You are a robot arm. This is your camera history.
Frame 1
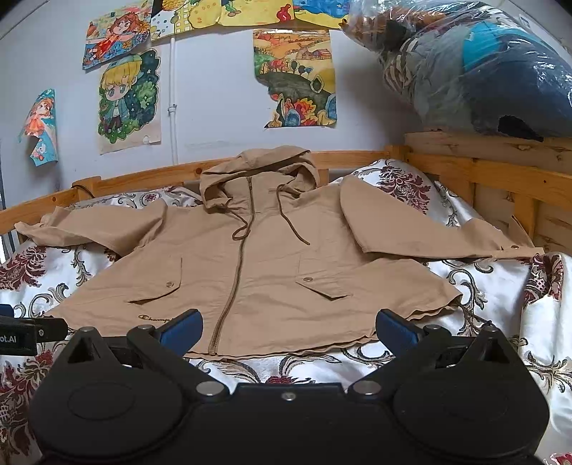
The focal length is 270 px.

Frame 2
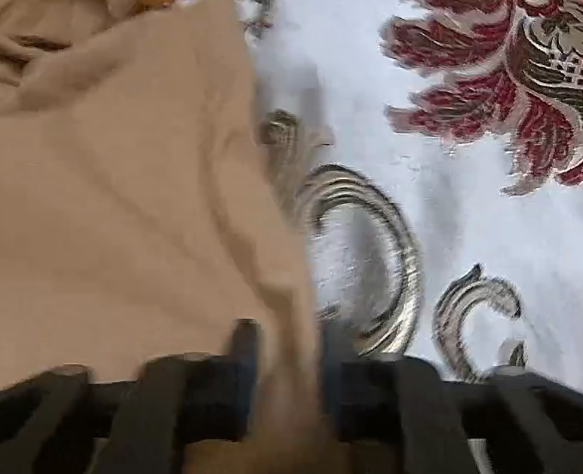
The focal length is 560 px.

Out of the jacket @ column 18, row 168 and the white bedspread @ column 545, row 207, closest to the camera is the white bedspread.
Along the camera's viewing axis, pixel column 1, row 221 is 21.0 cm out.
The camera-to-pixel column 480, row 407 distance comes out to 8.6 cm.
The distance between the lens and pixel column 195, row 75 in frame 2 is 23.7 cm.
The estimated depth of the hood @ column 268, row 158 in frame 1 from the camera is 69.4 cm.
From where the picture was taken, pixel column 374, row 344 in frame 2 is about 16.3 cm away.
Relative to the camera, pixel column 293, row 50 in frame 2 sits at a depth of 23.9 cm.
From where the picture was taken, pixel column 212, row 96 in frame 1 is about 73.1 cm away.
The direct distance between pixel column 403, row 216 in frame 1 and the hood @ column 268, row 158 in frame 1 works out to 38.9 cm.
